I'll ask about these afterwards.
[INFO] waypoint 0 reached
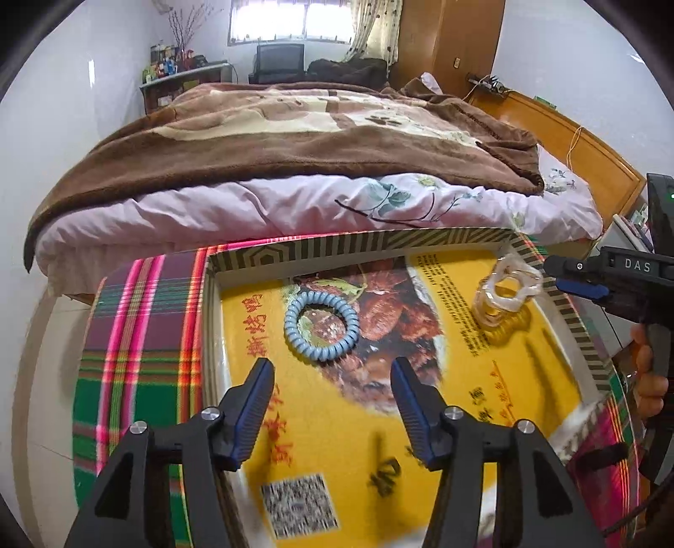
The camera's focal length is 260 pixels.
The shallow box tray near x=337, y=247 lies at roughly 8 inches from the camera.
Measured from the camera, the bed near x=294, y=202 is 15 inches away.
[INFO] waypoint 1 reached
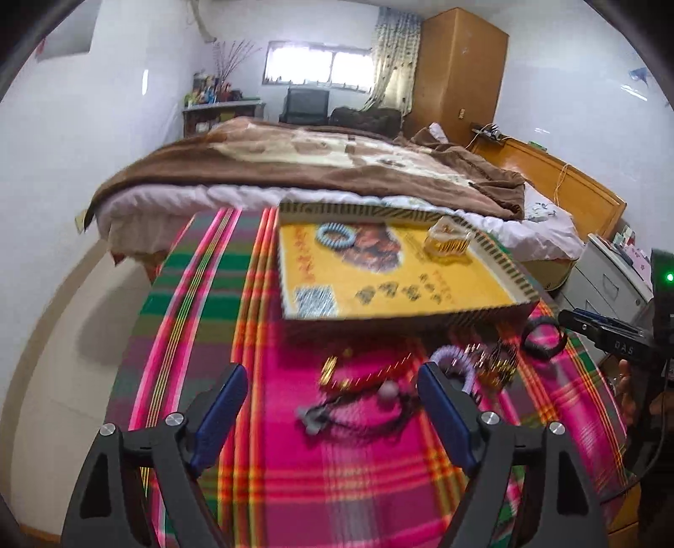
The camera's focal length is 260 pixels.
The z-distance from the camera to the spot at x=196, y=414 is 3 inches.
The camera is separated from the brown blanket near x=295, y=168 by 28 inches.
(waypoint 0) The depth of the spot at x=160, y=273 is 8 inches.
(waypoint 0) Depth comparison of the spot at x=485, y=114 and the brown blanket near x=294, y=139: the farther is the spot at x=485, y=114.
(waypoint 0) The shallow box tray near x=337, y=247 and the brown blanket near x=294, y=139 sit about 18 inches from each other.
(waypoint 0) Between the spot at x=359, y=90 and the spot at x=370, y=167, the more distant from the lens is the spot at x=359, y=90.
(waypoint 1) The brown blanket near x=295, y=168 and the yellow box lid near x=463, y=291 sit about 25 inches from each other.
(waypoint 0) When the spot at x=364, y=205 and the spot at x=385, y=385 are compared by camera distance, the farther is the spot at x=364, y=205.
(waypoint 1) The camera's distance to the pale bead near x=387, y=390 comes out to 7 inches.
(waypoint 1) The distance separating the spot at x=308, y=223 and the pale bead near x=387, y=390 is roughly 11 inches.
